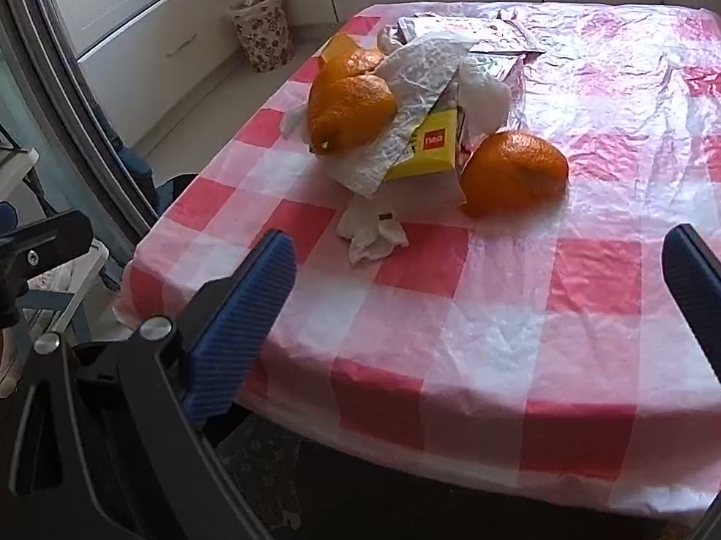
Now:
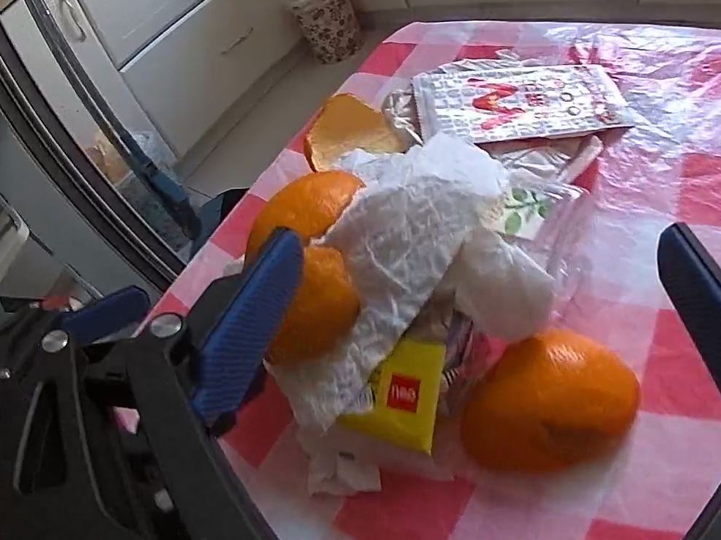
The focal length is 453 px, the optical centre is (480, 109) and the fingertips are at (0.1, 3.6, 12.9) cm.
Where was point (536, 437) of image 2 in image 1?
[511, 174]
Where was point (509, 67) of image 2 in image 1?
[458, 19]
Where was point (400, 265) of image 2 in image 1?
[423, 79]
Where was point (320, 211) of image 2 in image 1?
[362, 67]
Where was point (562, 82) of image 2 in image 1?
[495, 28]
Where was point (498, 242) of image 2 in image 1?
[477, 69]
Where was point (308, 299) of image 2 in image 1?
[368, 98]
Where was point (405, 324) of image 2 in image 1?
[430, 105]
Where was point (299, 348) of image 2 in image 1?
[357, 138]
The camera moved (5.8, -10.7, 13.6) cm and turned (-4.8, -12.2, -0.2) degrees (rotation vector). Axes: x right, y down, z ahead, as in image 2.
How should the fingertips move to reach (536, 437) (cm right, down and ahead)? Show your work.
Match in image 1: (511, 174)
Lens distortion: too large to triangulate
Depth ≈ 13.8 cm
Right of the camera ≈ 2.1 cm
Down from the camera ≈ 12.5 cm
From the fingertips = (right, down, depth) − fingertips = (2.1, 12.5, 13.8) − (0.1, 3.6, 12.9) = (2.0, 8.9, 0.9) cm
Would closing now pinch that exact spot? no
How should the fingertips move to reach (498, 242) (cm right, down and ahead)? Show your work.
Match in image 1: (477, 69)
Lens distortion: small
Without the rotation = (477, 69) rotated by (4.8, 12.2, 0.2) degrees = (576, 29)
Disparity in y = 29 − 242 = -213 px
Pixels from centre = 29 − 109 = -80 px
Depth = (focal length × move down − pixels from centre × move ahead) ÷ disparity = (453 × (-10.7) − (-80) × 13.6) ÷ (-213) = (-4847.1 − (-1088)) ÷ (-213) = -3759.1 ÷ (-213) = 17.6 cm
Right of the camera ≈ 0.8 cm
Down from the camera ≈ 5.4 cm
From the fingertips = (right, down, depth) − fingertips = (0.8, 5.4, 17.6) − (0.1, 3.6, 12.9) = (0.7, 1.8, 4.7) cm
Would closing now pinch that exact spot? no
